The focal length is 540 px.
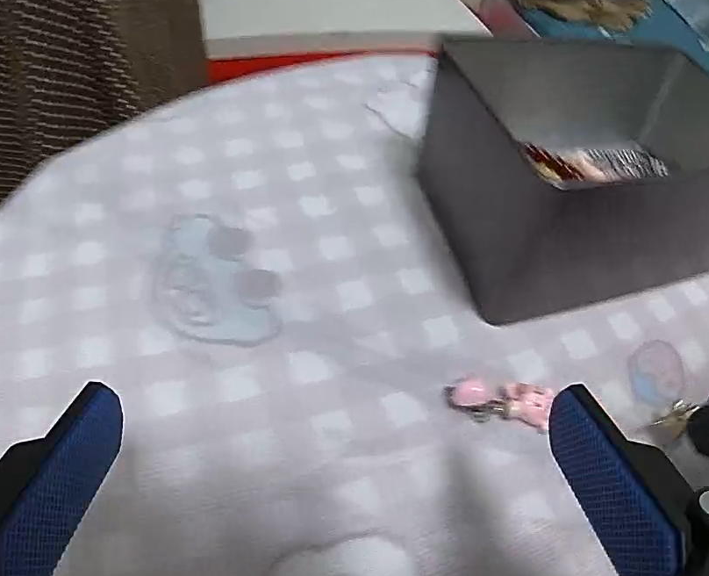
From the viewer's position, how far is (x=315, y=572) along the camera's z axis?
137mm

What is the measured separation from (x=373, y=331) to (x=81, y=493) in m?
0.119

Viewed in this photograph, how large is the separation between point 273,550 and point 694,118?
0.265m

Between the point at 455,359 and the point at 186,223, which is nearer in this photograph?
the point at 455,359

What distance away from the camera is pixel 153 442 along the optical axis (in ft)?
0.515

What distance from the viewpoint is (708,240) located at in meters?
0.191

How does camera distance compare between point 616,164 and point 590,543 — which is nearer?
point 590,543

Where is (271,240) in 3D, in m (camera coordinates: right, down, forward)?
(-0.033, -0.019, 0.213)

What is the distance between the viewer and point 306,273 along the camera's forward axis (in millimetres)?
204

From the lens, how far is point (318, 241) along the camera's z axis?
21.4 centimetres

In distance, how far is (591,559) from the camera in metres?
0.141

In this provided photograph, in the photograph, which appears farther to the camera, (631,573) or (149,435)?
(149,435)

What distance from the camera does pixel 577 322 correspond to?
0.197 metres

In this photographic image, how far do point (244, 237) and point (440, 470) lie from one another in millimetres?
117

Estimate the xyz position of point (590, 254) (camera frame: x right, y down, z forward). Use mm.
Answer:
(81, -10, 172)

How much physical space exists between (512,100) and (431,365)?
0.129m

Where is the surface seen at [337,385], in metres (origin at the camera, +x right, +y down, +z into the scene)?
(-0.006, 0.032, 0.176)

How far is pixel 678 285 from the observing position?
212 mm

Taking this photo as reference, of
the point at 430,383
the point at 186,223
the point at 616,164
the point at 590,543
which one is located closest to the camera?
the point at 590,543

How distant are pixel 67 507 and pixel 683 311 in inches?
9.07

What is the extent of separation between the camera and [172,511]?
144 mm

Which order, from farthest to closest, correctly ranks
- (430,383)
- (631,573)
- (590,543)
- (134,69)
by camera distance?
1. (134,69)
2. (430,383)
3. (590,543)
4. (631,573)

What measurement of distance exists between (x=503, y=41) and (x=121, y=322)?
0.186m
